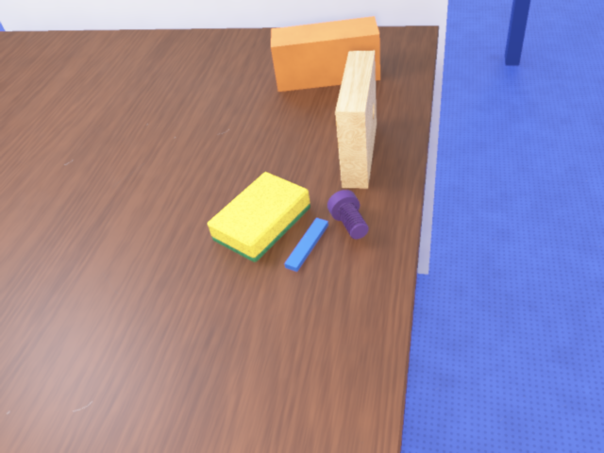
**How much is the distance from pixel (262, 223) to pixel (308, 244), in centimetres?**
4.9 centimetres

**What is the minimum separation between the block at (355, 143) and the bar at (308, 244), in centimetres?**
5.8 centimetres

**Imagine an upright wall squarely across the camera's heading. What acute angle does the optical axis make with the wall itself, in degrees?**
45°

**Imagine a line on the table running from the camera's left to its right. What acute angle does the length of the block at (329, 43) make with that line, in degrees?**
1°

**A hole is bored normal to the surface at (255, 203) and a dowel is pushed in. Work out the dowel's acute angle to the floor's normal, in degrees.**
0°

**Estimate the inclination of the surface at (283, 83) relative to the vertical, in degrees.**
0°

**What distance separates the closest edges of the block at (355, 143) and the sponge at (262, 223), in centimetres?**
4.4 centimetres

